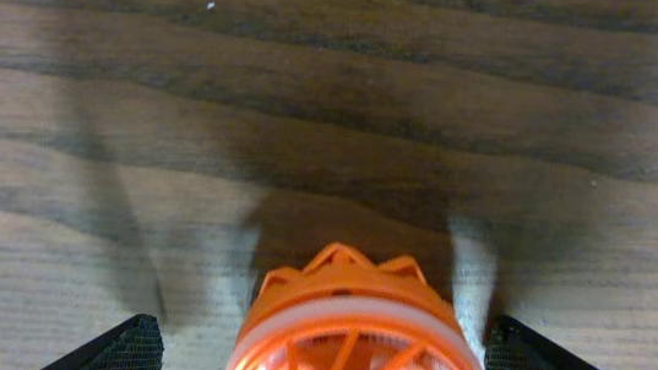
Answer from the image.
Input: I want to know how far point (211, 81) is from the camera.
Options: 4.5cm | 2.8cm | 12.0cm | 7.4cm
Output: 7.4cm
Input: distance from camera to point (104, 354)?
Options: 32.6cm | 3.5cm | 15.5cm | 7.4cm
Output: 7.4cm
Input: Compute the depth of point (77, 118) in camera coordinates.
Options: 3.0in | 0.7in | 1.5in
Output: 3.0in
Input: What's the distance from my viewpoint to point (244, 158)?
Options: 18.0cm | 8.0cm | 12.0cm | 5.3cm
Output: 8.0cm
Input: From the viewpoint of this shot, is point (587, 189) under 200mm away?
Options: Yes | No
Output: Yes
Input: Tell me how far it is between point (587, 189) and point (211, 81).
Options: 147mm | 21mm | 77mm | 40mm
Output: 77mm
